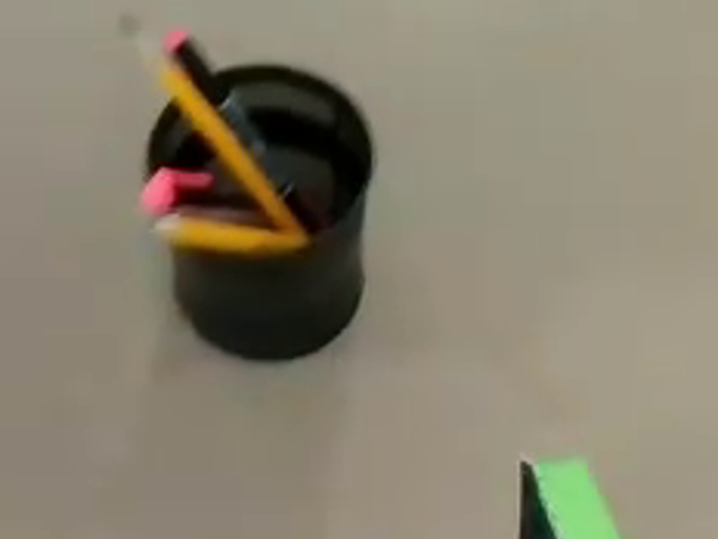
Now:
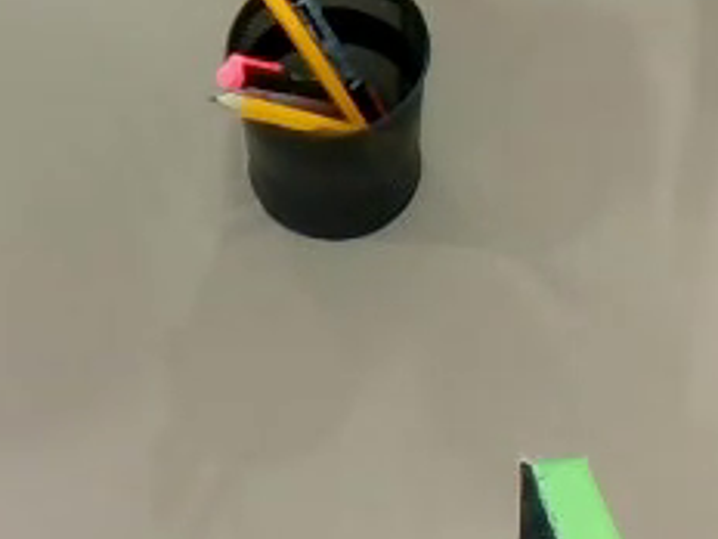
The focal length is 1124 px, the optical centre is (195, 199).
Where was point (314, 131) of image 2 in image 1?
[253, 251]
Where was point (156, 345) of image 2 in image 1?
[92, 497]
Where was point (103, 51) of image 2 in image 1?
[1, 174]
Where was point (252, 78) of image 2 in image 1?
[179, 197]
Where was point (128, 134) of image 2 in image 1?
[37, 265]
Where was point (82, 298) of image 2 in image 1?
[3, 452]
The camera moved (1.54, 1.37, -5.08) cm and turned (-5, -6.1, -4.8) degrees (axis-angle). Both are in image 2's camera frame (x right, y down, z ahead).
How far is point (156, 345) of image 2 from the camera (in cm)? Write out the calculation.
Match in image 1: (92, 497)
Lens distortion: too large to triangulate
Depth ≈ 51.0 cm
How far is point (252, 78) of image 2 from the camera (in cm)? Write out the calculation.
Match in image 1: (179, 197)
Lens distortion: small
Corrected for the turn = (179, 197) rotated by (5, 6.1, 4.8) degrees = (303, 102)
Parallax in x = 303 - 252 = 51 px
Pixels from centre = 303 - 195 = 108 px
Depth = (focal length * move right - pixels from centre * move ahead) / parallax = (1124 * 1.54 - 108 * (-5.08)) / 51 = (1730.96 - (-548.64)) / 51 = 2279.6 / 51 = 44.7 cm
